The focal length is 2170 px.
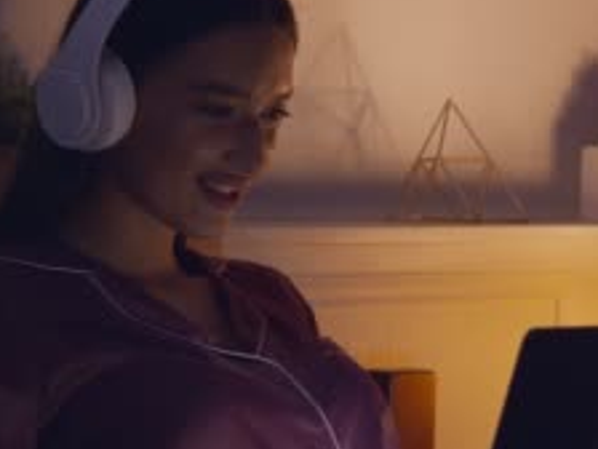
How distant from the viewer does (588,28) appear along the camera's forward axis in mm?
2946

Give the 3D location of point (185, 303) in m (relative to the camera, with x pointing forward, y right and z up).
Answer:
(2.02, -0.11, -0.07)

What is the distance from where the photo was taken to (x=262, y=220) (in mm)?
2632

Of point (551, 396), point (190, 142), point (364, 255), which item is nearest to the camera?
point (551, 396)

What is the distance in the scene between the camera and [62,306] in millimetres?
1869

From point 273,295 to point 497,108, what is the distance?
79 centimetres

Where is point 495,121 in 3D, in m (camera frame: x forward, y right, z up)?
(2.86, 0.26, 0.13)

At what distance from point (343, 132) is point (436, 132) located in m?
0.15

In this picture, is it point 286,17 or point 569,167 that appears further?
point 569,167

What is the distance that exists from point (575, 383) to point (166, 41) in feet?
1.69

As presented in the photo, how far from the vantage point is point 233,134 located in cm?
195

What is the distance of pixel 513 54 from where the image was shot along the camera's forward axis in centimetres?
287

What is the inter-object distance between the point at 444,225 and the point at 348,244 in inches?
6.6

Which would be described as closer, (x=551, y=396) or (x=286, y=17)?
(x=551, y=396)

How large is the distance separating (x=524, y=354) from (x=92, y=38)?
0.49 meters

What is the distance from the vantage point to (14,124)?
7.21ft

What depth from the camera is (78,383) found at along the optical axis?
1.84 metres

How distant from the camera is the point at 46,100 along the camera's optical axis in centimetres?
184

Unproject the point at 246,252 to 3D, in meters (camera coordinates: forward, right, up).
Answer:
(2.44, -0.06, -0.03)

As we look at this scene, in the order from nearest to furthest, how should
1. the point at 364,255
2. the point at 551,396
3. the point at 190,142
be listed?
1. the point at 551,396
2. the point at 190,142
3. the point at 364,255

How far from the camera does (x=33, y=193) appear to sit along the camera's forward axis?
1.95m

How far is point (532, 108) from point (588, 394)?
127cm

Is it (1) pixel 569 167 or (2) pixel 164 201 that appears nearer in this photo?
(2) pixel 164 201
